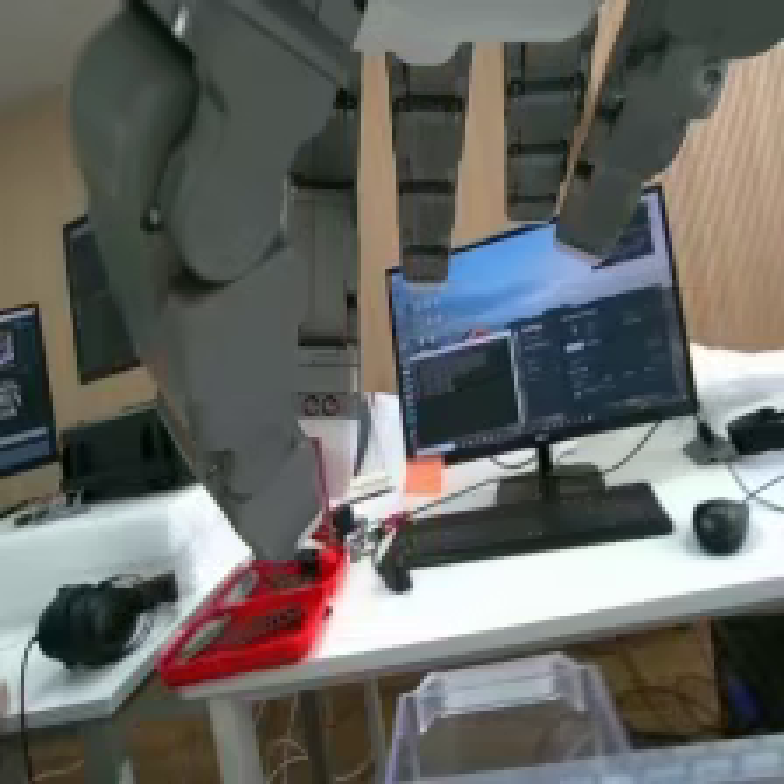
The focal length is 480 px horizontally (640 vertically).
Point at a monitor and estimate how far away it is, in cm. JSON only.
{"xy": [526, 341], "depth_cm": 94.0}
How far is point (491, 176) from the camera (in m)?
2.36
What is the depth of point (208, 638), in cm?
67.0
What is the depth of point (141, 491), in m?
1.02
